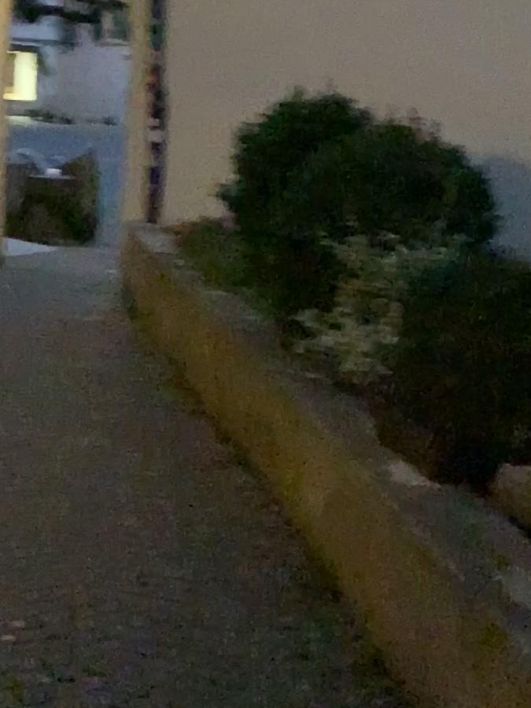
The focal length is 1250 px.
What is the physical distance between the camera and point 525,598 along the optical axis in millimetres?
2645

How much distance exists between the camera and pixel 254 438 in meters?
4.43

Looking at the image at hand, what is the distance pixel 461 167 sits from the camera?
194 inches

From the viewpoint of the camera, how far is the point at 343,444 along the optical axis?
3802 mm

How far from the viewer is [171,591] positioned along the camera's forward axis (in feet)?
12.1

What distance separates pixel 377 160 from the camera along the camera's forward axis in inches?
194

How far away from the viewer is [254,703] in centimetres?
302

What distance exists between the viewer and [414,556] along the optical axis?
3.09 meters

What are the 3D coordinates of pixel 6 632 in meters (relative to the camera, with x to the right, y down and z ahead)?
(-0.68, 0.73, 3.37)

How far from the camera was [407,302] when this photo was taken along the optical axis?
3.96 meters
